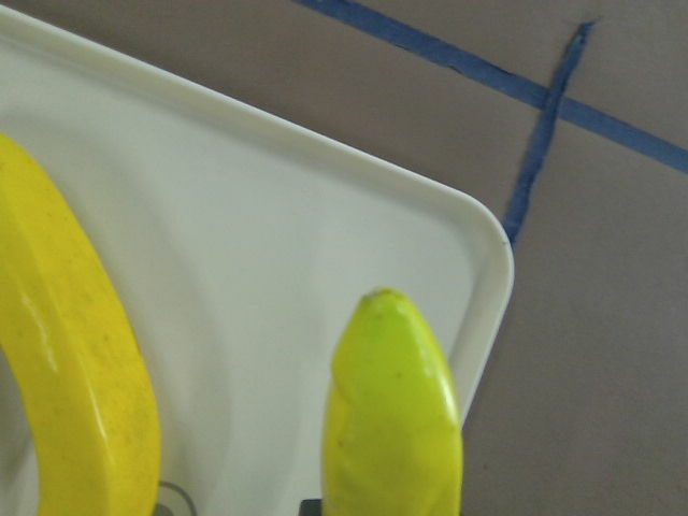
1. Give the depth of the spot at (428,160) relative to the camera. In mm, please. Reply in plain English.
The estimated depth of the spot at (428,160) from the camera is 214 millimetres.
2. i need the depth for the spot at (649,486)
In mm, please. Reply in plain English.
In this image, the depth of the spot at (649,486) is roughly 242 millimetres.
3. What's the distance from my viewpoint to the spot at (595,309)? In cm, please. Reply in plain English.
Measured from the camera, the spot at (595,309) is 23.1 centimetres away.
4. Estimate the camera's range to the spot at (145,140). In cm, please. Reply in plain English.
Measured from the camera, the spot at (145,140) is 19.6 centimetres away.
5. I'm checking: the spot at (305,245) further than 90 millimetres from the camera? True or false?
True.
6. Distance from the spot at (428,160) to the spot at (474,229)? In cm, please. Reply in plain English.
Measured in 3D, the distance from the spot at (474,229) to the spot at (428,160) is 3.5 centimetres.
